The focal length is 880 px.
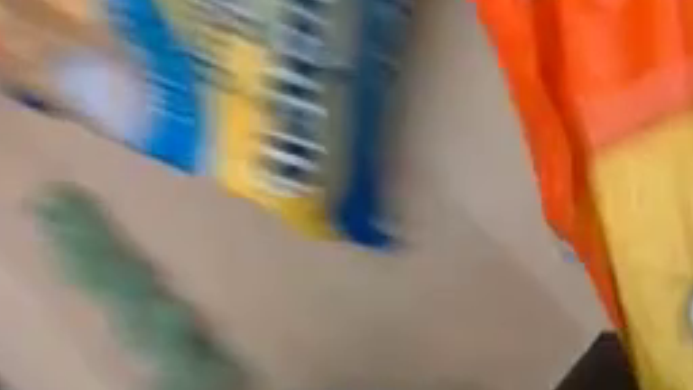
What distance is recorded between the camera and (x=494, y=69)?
0.189 metres

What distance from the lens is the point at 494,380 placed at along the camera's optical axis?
210 mm

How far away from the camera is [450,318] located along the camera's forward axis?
213mm

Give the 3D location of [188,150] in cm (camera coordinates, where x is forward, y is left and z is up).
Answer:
(20.5, 3.3, 1.0)

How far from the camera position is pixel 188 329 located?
26.5 cm

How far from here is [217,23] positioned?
0.597 feet

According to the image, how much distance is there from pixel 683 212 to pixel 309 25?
0.110m

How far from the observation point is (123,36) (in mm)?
204

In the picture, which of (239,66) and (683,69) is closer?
(683,69)

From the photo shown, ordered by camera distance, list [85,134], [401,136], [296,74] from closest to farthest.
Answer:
[296,74] → [401,136] → [85,134]

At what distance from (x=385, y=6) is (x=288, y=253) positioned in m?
0.083

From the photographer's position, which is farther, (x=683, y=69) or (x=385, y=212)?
(x=385, y=212)

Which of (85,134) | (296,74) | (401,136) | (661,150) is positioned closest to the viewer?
(661,150)

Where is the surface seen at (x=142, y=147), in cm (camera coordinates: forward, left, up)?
(21.5, 4.5, 1.1)

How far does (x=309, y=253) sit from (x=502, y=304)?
0.056 metres

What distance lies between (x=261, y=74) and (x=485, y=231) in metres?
0.061

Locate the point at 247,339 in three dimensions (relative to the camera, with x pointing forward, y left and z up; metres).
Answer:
(0.256, 0.026, -0.041)

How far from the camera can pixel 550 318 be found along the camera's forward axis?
196 mm

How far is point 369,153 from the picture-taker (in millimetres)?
194

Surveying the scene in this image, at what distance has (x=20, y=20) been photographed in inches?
8.93

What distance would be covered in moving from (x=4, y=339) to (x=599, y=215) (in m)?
0.283
